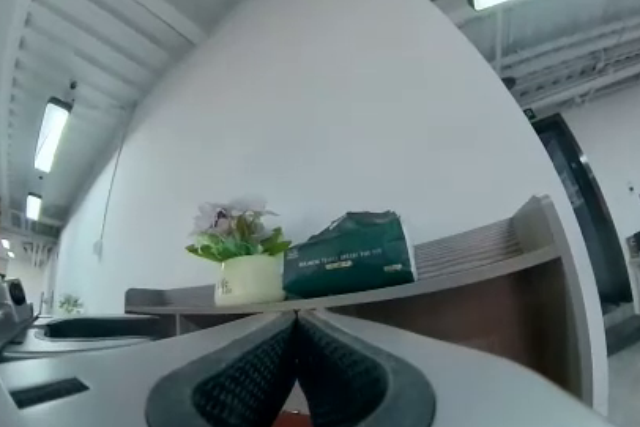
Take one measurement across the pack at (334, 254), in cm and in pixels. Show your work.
Physical span: about 15.6 cm
Opposite edges: (283, 262), (407, 243)
Span in the image = sqrt((407 - 283)^2 + (262 - 243)^2) = 125 px
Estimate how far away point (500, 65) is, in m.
1.535
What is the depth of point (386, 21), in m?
0.502
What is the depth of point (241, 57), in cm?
84.2
